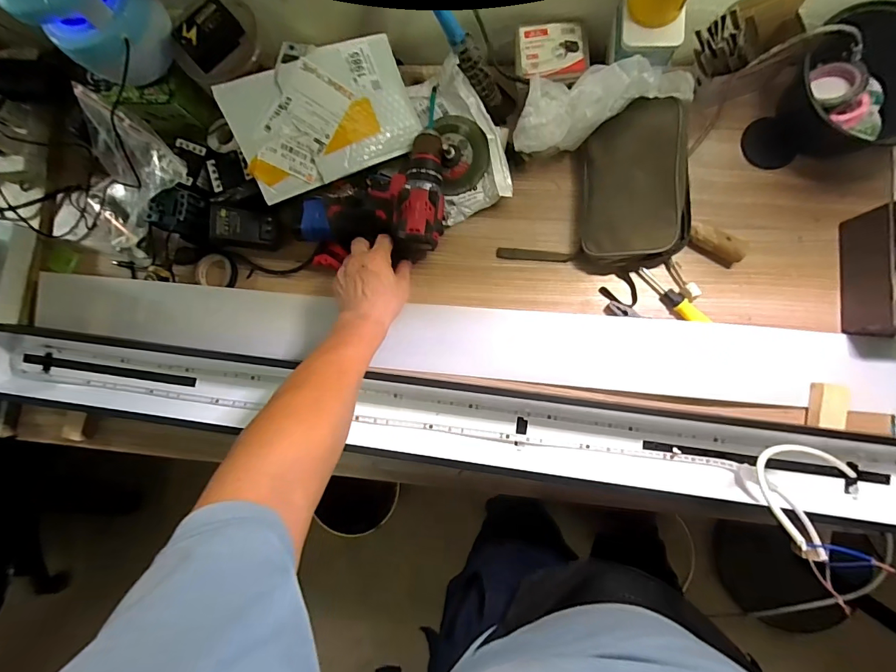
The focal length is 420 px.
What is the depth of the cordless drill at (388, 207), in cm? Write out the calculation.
Edges: (301, 235), (445, 151)
Real size ≈ 22.2 cm
Size in the image = √((445 - 301)² + (235 - 151)²) = 167 px
Distance from the camera = focal length · real size / size in the image = 420 · 22.2 / 167 = 55.8 cm
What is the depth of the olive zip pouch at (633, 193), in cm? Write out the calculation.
Edges: (633, 101), (633, 269)
Real size ≈ 21.3 cm
Size in the image = 269 - 101 = 168 px
Distance from the camera = focal length · real size / size in the image = 420 · 21.3 / 168 = 53.2 cm
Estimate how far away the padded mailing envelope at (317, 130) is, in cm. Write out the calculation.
Edges: (238, 146), (402, 80)
Real size ≈ 22.5 cm
Size in the image = √((402 - 238)² + (146 - 80)²) = 177 px
Distance from the camera = focal length · real size / size in the image = 420 · 22.5 / 177 = 53.4 cm
